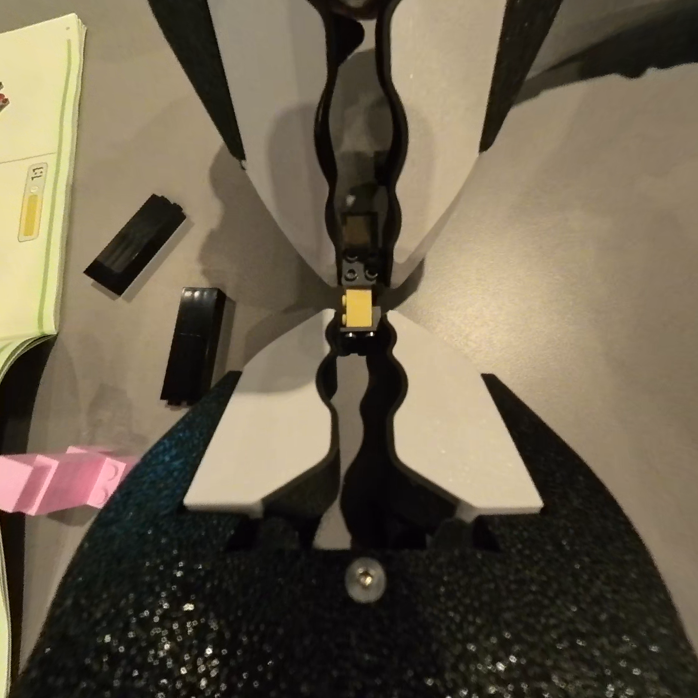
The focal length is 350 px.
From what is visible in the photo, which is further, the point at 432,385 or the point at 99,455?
the point at 99,455

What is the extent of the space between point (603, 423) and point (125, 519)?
0.498ft

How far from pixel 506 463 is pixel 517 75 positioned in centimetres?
9.3

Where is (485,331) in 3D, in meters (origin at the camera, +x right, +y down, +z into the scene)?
(0.058, -0.008, 0.143)

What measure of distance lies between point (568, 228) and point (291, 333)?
0.437ft

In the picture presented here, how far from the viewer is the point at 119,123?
0.191 metres

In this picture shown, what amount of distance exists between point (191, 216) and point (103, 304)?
0.057 meters

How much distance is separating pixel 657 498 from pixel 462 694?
127mm

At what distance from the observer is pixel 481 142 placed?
9.3 cm

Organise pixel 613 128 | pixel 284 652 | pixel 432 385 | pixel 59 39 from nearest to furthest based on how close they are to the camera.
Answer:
pixel 284 652, pixel 432 385, pixel 613 128, pixel 59 39

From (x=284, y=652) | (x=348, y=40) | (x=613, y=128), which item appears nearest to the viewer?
(x=284, y=652)

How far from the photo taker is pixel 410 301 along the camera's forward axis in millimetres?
149

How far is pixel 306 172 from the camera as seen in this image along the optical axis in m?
0.101

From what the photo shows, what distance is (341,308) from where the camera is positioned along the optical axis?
151 mm

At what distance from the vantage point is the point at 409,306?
14.9cm

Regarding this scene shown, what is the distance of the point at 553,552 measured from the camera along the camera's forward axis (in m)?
0.056

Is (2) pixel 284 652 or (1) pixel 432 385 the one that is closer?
(2) pixel 284 652

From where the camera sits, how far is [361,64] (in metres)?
0.186

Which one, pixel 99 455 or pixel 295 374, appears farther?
pixel 99 455

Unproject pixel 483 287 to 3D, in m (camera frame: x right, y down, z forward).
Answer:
(0.059, -0.027, 0.148)

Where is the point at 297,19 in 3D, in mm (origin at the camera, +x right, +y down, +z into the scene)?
(-12, -76, 78)

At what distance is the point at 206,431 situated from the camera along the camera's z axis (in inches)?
3.11

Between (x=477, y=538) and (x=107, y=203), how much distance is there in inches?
8.44
